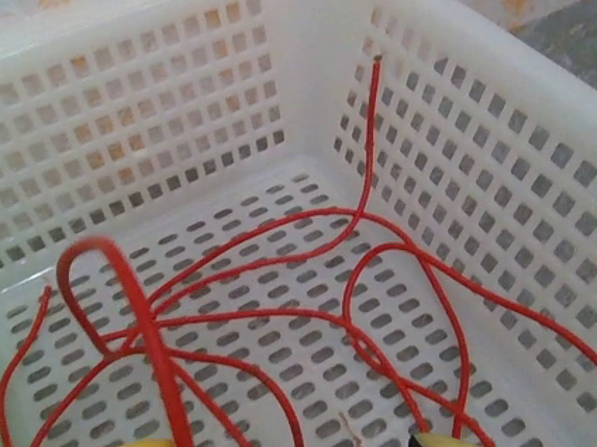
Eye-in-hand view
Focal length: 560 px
How far back from the lens is the white basket seen at [116, 118]?
253 mm.
what depth is the point at [325, 281] at
260 mm.
How much distance separates the camera from the point at [133, 203]?
278 mm.
Find the distance between the white basket seen at [116, 118] and the point at [44, 249].
73 mm.
Find the depth of the point at [499, 298].
220 mm.
Camera distance of the point at [44, 249]?
263 mm.
Along the viewing direction, how far away is the point at [590, 160]?
185 mm.
